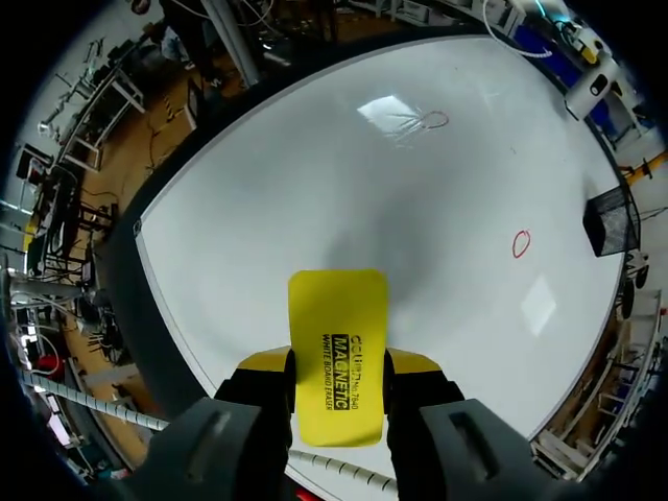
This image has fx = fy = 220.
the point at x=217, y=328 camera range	180 mm
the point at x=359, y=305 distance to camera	95 mm
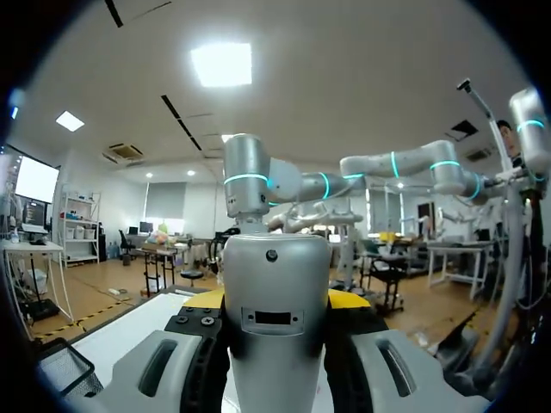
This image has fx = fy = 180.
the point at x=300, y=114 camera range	2339 mm
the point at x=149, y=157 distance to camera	3369 mm
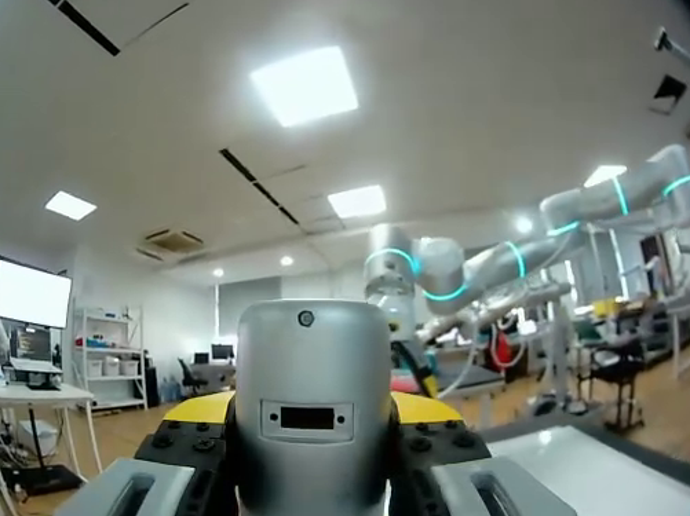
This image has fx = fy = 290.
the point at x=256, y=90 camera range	1702 mm
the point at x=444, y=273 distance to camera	558 mm
